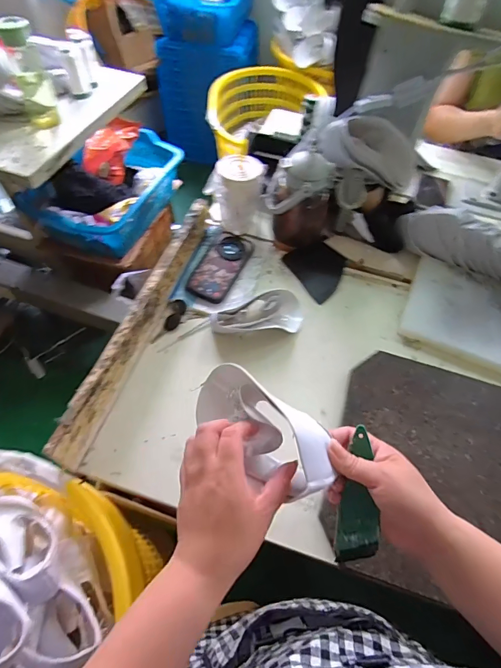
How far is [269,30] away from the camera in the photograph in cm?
161.4

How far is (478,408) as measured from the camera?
60.3 centimetres

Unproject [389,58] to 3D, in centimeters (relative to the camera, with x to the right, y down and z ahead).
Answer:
(25.5, -50.4, 69.5)

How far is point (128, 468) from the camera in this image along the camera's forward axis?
0.57 metres

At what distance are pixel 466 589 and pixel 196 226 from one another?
0.66 m

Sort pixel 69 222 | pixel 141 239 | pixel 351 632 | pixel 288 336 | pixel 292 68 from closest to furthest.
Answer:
1. pixel 351 632
2. pixel 288 336
3. pixel 69 222
4. pixel 141 239
5. pixel 292 68

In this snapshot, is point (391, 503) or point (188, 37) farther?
point (188, 37)

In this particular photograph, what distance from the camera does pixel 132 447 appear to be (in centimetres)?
58.3

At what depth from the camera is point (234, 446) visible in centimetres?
34.0

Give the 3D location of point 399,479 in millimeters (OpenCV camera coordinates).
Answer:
(133, 129, 336)

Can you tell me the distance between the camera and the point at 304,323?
0.70 metres

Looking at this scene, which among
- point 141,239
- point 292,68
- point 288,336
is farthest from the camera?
point 292,68

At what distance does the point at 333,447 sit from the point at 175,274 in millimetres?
466

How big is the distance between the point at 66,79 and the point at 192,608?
49.00 inches

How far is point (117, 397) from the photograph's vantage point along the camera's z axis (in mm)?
623

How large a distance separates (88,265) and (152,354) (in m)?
1.01

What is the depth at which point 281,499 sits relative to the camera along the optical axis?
34.4 centimetres

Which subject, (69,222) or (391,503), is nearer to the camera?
(391,503)

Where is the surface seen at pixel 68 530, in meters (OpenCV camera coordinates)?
(-0.299, 0.322, 0.622)

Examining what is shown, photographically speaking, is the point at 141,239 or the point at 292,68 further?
the point at 292,68

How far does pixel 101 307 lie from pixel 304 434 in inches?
51.93

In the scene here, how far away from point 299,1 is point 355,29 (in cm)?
101.8

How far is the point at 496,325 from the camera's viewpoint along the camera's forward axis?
680 mm
